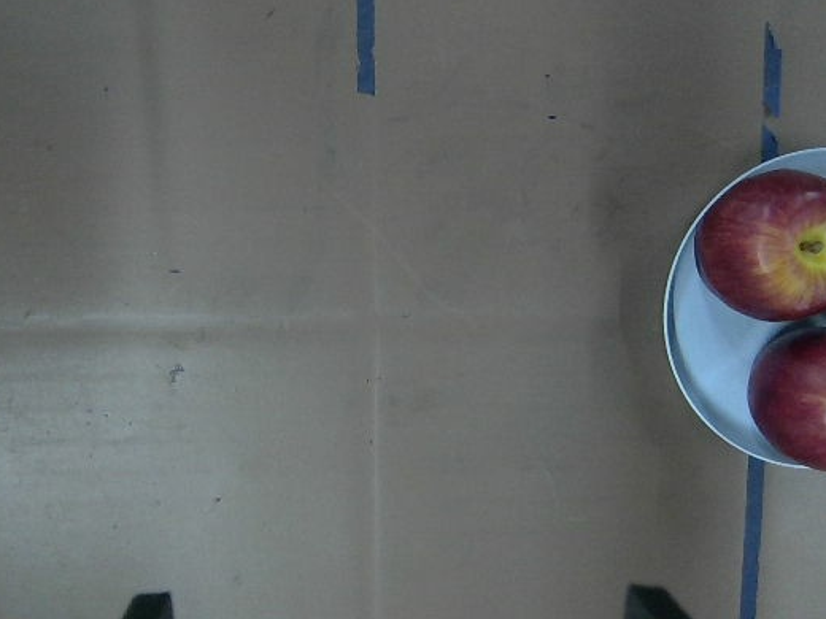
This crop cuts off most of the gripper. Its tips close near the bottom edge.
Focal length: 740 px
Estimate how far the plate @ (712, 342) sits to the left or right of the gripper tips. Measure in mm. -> 201 to the right
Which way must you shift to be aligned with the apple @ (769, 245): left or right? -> right
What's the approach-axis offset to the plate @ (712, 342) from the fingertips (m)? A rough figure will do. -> 0.27
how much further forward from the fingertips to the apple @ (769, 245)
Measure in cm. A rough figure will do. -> 21
